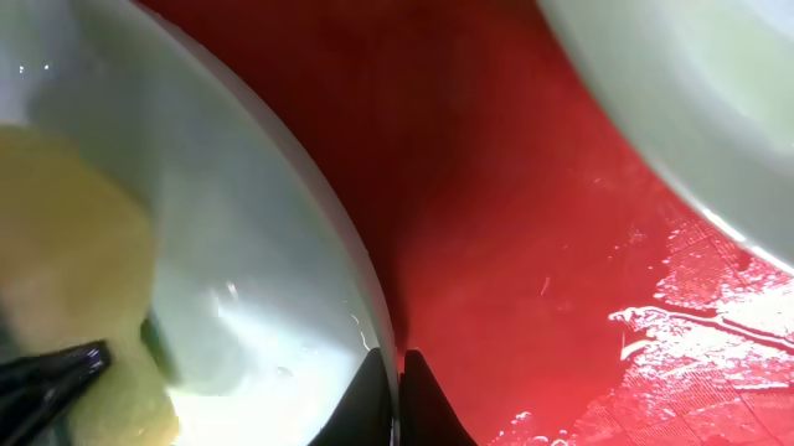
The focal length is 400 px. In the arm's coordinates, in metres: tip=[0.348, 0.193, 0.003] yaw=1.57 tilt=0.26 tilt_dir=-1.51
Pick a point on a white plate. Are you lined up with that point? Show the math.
White plate: pixel (271, 315)
Going straight down, the gripper lands at: (402, 342)
Error right in the image ≈ -0.037 m
Error up in the image ≈ 0.002 m
Image right, in the arm's axes = (cos(yaw), sin(yaw)) = (cos(1.57), sin(1.57)) = (0.001, 1.000)
Image up, in the arm's axes = (-sin(yaw), cos(yaw)) = (-1.000, 0.001)
Move = error right × image right + error up × image up = -0.037 × (0.001, 1.000) + 0.002 × (-1.000, 0.001) = (-0.002, -0.037) m
Goal = tip + move = (0.348, 0.193) + (-0.002, -0.037) = (0.346, 0.156) m
Distance to move = √((-0.002)² + (-0.037)²) = 0.037 m
Lined up (within 0.02 m)? 0.037 ≥ 0.02, so no
